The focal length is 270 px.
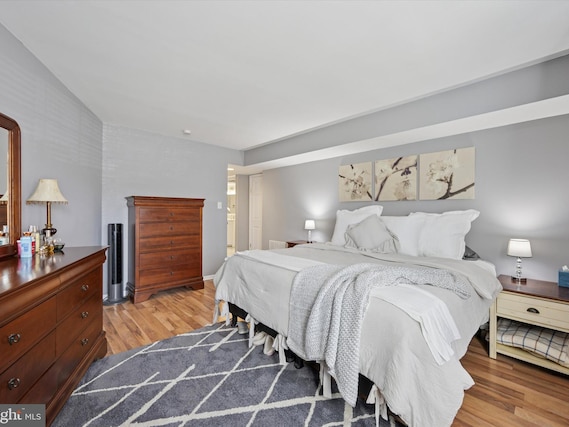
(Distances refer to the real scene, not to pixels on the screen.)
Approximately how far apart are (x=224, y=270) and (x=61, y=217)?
174 cm

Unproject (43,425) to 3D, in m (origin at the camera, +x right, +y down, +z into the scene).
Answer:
(-1.21, 1.07, 1.41)

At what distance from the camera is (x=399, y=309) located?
1379mm

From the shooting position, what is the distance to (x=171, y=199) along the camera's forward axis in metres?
3.93

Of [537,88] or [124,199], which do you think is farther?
[124,199]

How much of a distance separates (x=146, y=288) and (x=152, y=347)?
1.48 m

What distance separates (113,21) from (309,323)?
2.34 meters

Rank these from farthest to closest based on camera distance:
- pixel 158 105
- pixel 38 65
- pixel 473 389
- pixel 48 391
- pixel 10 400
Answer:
pixel 158 105
pixel 38 65
pixel 473 389
pixel 48 391
pixel 10 400

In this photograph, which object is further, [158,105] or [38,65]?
[158,105]

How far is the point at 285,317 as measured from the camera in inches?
79.5

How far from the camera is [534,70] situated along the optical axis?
216 cm

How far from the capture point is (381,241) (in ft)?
9.79

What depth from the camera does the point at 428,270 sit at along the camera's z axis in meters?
1.96

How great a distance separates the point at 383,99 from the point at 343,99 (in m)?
0.43

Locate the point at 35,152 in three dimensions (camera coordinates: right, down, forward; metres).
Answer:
(-2.10, -0.52, 2.38)

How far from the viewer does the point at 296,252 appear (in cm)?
300

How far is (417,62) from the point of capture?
7.10ft

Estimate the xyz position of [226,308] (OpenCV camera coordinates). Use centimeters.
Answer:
(-57, 95, 271)

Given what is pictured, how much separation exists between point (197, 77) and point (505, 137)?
3074 mm

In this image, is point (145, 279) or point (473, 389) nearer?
point (473, 389)

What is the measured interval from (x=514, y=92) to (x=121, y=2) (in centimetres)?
304

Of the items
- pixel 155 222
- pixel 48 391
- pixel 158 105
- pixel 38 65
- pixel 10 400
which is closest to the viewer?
pixel 10 400

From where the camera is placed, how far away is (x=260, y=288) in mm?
2296
